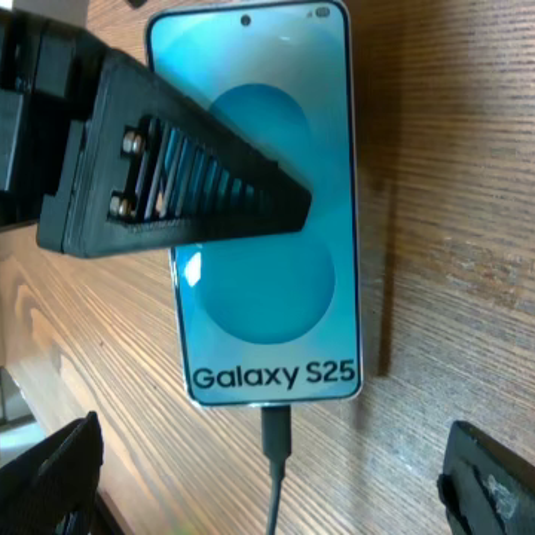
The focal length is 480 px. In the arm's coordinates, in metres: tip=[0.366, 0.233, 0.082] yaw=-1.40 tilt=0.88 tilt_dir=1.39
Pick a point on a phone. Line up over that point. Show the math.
Phone: pixel (256, 58)
Going straight down, the gripper lands at: (490, 345)
Gap right in the image: about -0.062 m
Gap up in the image: about 0.092 m
Image right, in the arm's axes = (cos(yaw), sin(yaw)) = (cos(-1.40), sin(-1.40)) = (0.170, -0.985)
Image up, in the arm's axes = (-sin(yaw), cos(yaw)) = (0.985, 0.170)
Move = gap right * image right + gap up * image up = -0.062 * (0.170, -0.985) + 0.092 * (0.985, 0.170) = (0.080, 0.077) m
New position = tip + move = (0.366, 0.233) + (0.080, 0.077) = (0.446, 0.310) m
Distance to move = sqrt(0.080^2 + 0.077^2) = 0.111 m
Lined up already (within 0.02 m)? 0.111 >= 0.02, so no
